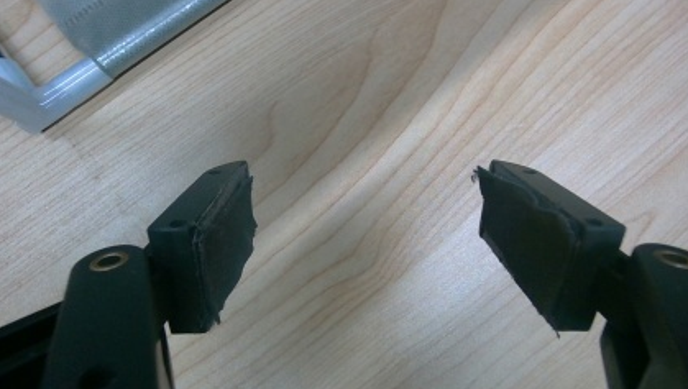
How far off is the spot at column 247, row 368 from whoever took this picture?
13.2cm, roughly.
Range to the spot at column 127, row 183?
The spot at column 127, row 183 sits about 13.7cm away.
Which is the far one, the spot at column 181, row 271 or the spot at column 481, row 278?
Probably the spot at column 481, row 278.
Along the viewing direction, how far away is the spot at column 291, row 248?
The spot at column 291, row 248 sits about 13.8cm away.
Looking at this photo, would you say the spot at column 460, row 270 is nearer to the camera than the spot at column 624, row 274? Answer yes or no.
No
